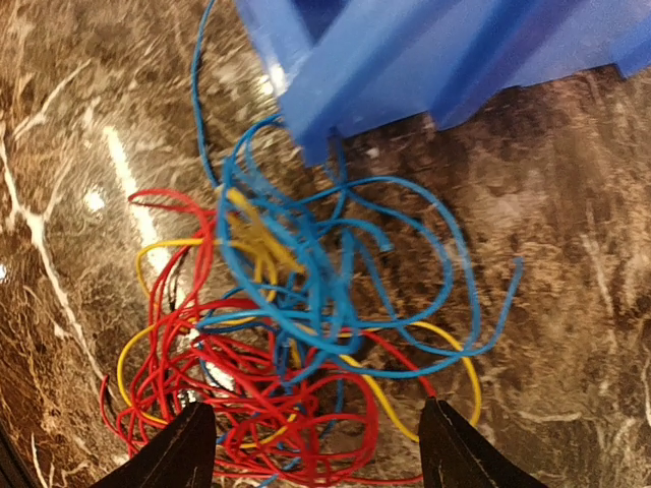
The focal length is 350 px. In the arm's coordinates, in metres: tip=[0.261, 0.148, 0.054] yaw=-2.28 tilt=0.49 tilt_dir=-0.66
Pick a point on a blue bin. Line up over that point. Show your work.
Blue bin: pixel (353, 66)
Going straight down, the gripper lands at: (319, 386)
Gap right in the picture ≈ 0.009 m
Gap up in the picture ≈ 0.085 m
Picture right, in the arm's axes = (cos(yaw), sin(yaw)) = (cos(-2.28), sin(-2.28)) = (-0.651, -0.759)
Picture up, in the arm's axes = (-sin(yaw), cos(yaw)) = (0.759, -0.651)
Move = gap right × picture right + gap up × picture up = 0.009 × (-0.651, -0.759) + 0.085 × (0.759, -0.651) = (0.059, -0.062) m
Goal = tip + move = (0.261, 0.148) + (0.059, -0.062) = (0.320, 0.086) m
Length of the move = √(0.059² + (-0.062)²) = 0.086 m
Lined up before moving (within 0.02 m)? 0.086 ≥ 0.02, so no
